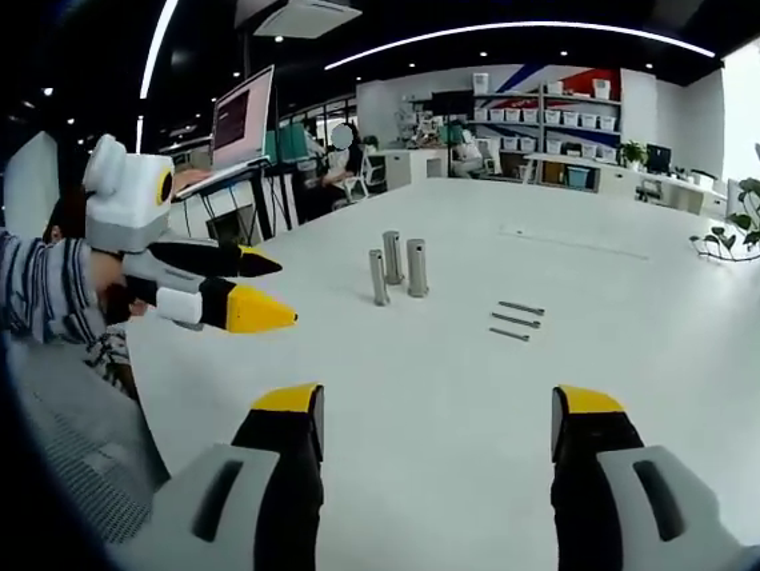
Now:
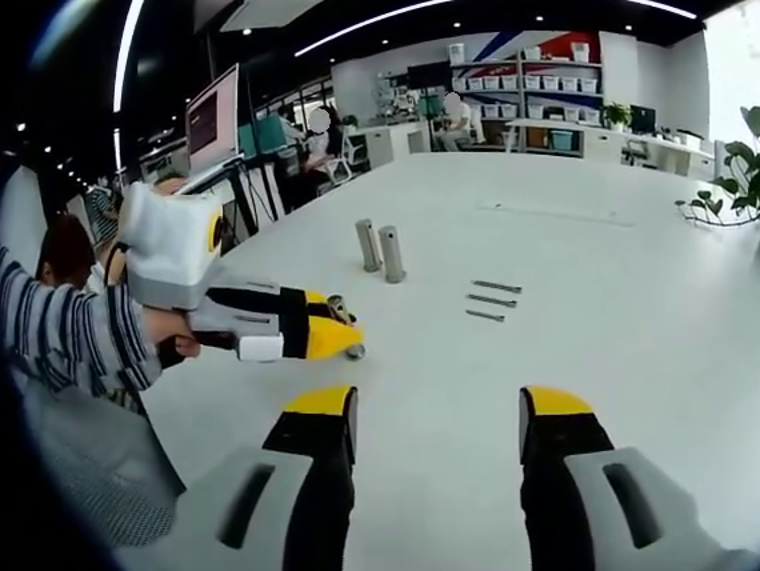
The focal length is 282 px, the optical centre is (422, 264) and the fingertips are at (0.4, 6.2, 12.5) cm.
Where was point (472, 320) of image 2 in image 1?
[496, 338]
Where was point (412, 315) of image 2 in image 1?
[435, 329]
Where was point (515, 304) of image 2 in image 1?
[538, 325]
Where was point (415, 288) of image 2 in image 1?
[438, 304]
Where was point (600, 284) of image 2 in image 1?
[619, 311]
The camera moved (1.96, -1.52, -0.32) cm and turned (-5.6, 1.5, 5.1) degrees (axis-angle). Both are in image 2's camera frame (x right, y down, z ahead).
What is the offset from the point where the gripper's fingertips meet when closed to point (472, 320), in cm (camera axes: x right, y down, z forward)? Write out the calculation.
Match in image 1: (496, 338)
Lens distortion: too large to triangulate
Estimated depth: about 26.3 cm
Right of the camera: about 4.8 cm
Down from the camera: about 5.3 cm
From the fingertips = (right, down, depth) - fingertips = (4.8, 5.3, 26.3) - (0.4, 6.2, 12.5) = (4.4, -0.9, 13.8) cm
Would the fingertips close on that exact spot? no
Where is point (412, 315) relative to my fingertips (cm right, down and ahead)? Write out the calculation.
Match in image 1: (435, 329)
Lens distortion: small
Corrected for the turn = (435, 329) rotated by (5.6, -1.5, -5.1) degrees = (432, 299)
Parallax in x = 432 - 412 = 20 px
Pixels from centre = 432 - 422 = 10 px
Depth = (focal length * move right - pixels from centre * move ahead) / parallax = (282 * 1.96 - 10 * (-0.32)) / 20 = (552.72 - (-3.2)) / 20 = 555.92 / 20 = 27.8 cm
Right of the camera = (x - centre x) * depth / focal length = (412 - 422) * 27.8 / 282 = -1.0 cm
Down from the camera = (y - centre y) * depth / focal length = (315 - 264) * 27.8 / 282 = 5.0 cm
From the fingertips = (right, down, depth) - fingertips = (-1.0, 5.0, 27.8) - (0.4, 6.2, 12.5) = (-1.4, -1.2, 15.3) cm
Would the fingertips close on that exact spot? no
